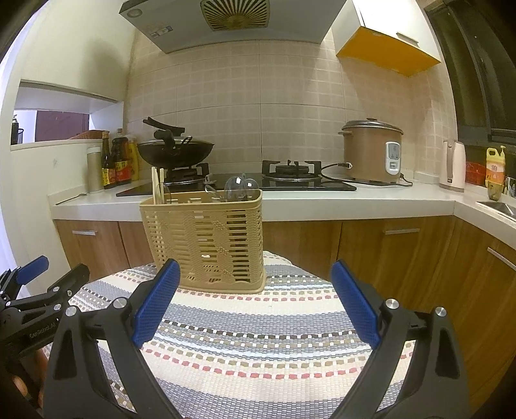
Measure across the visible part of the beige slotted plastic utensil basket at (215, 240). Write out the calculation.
Physical size: about 16.3 cm
Edges: (200, 191), (204, 291)
Apparent size = sqrt((204 - 200)^2 + (291 - 191)^2) = 100 px
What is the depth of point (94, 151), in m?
0.593
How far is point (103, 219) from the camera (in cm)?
44.6
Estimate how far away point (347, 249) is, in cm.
47.3
